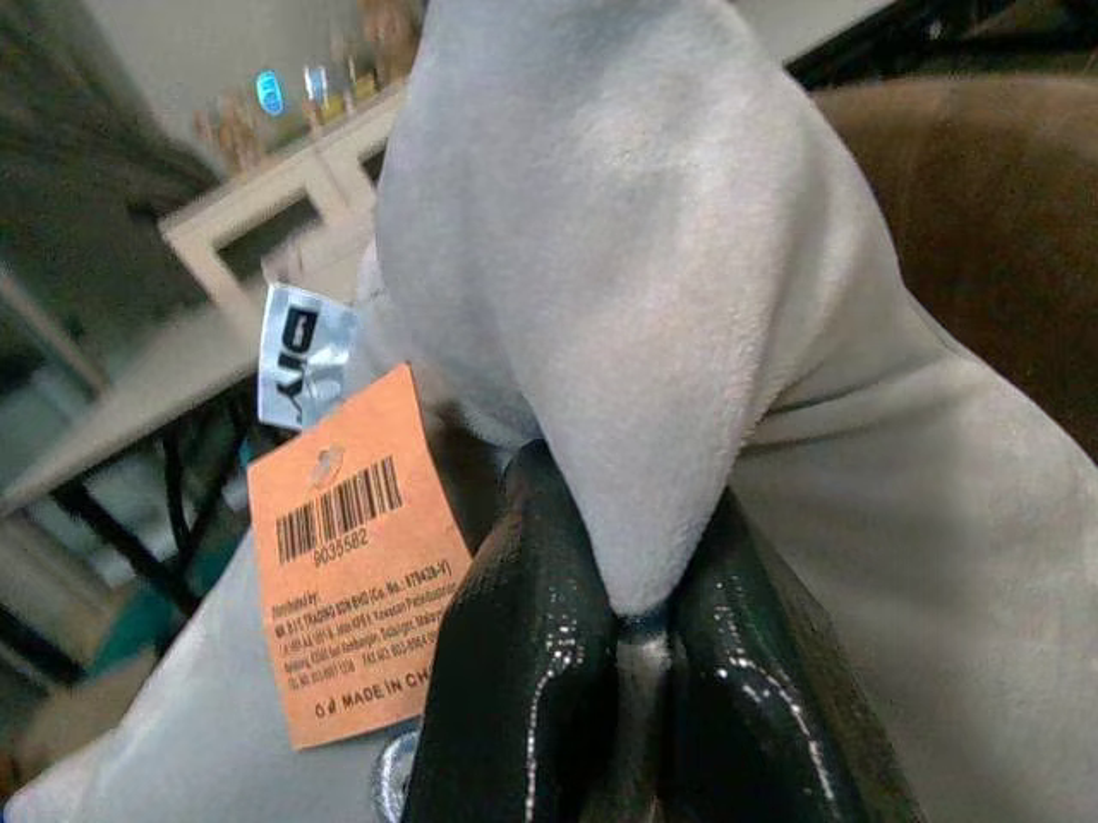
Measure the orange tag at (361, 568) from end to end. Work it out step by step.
Physical span ≈ 5.0 cm
Edges: (324, 420), (399, 721)
Span in pixels = √((399 − 324)² + (721 − 420)²) = 310 px
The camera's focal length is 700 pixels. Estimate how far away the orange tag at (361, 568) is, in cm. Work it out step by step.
Distance = focal length × physical span ÷ span in pixels = 700 × 5.0 ÷ 310 = 11.3 cm
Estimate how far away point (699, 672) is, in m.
0.06
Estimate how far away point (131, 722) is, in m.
0.13
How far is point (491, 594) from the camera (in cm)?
6.3
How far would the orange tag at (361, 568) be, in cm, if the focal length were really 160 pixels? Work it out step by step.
Distance = focal length × physical span ÷ span in pixels = 160 × 5.0 ÷ 310 = 2.6 cm
